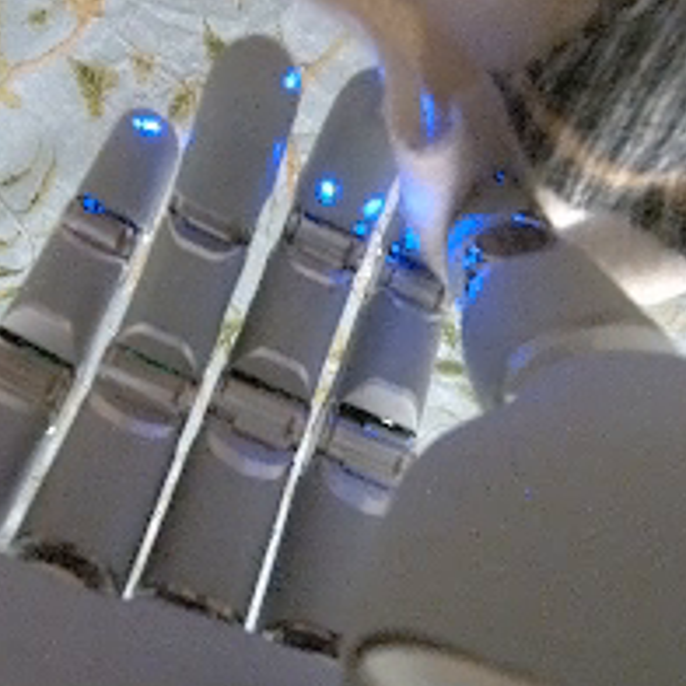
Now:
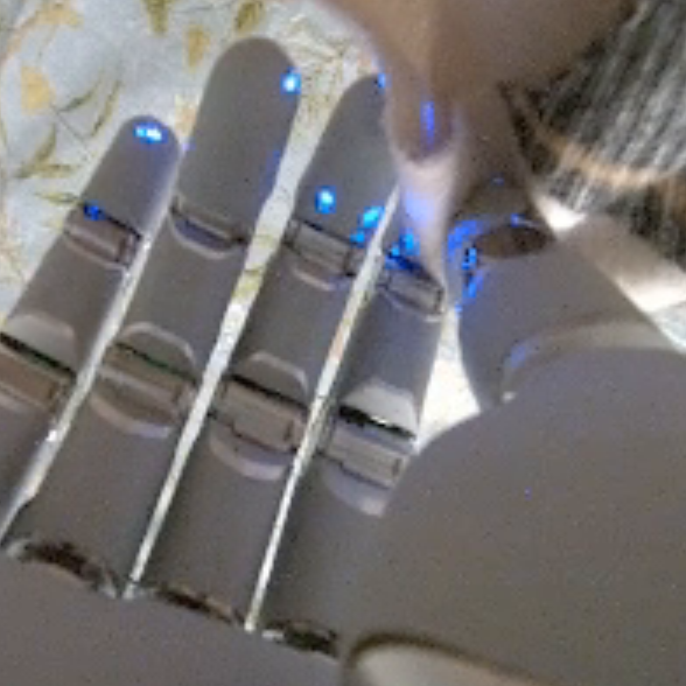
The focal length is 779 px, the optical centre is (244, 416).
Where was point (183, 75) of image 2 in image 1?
hidden
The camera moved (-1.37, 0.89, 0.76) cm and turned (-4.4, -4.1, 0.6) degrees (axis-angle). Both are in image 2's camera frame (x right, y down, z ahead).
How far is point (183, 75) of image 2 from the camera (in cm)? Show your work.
Match in image 1: hidden, so can't triangulate
Estimated depth ≈ 71.7 cm
